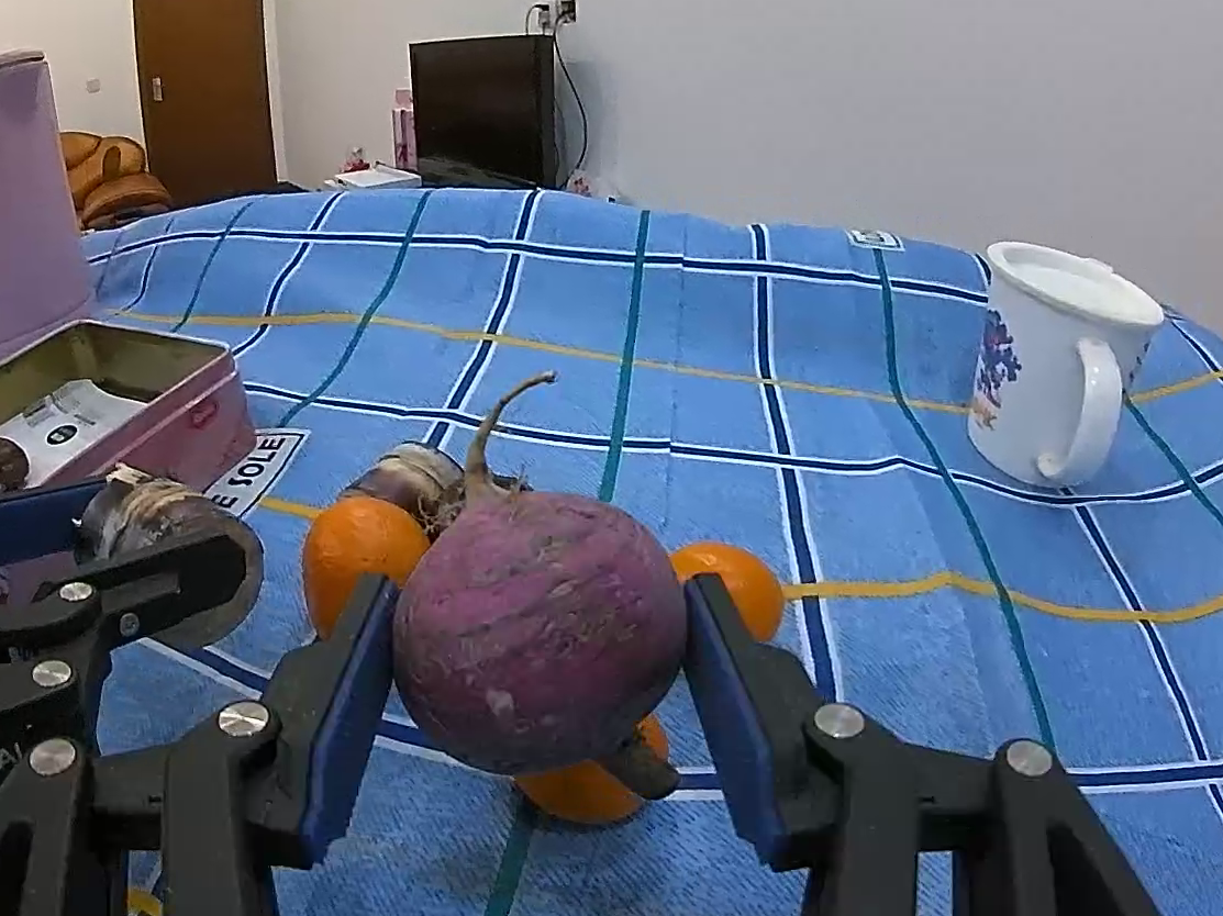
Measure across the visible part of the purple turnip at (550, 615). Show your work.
Actual span ≈ 4.8 cm
Edge pixels: (406, 709), (661, 543)
Span in the image = √((661 − 406)² + (709 − 543)²) = 304 px
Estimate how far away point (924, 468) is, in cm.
26.2
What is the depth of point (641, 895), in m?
0.124
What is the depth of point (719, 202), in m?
1.498
